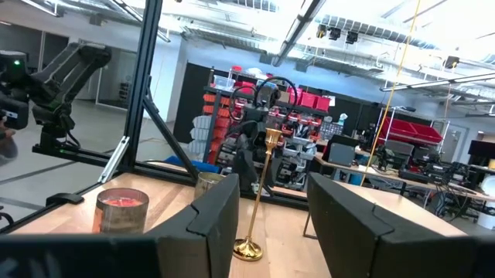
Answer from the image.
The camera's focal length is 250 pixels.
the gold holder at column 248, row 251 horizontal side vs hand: Left
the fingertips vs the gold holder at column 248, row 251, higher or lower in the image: Higher
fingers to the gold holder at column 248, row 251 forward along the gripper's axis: 27.9 centimeters
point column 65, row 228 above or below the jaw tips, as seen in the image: Below
